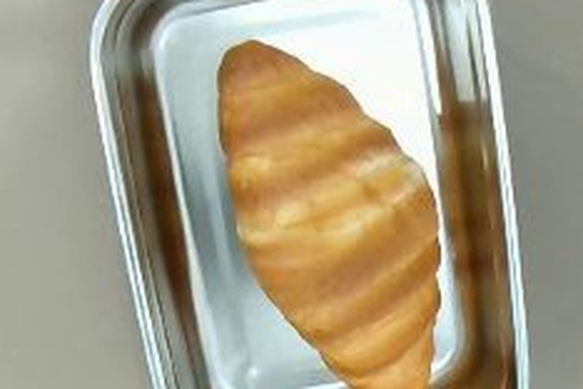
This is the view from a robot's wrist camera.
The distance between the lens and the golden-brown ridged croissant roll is 297 mm.
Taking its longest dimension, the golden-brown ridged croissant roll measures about 119 mm.
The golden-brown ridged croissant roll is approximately 67 mm in width.
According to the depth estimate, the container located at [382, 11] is 320 mm from the camera.
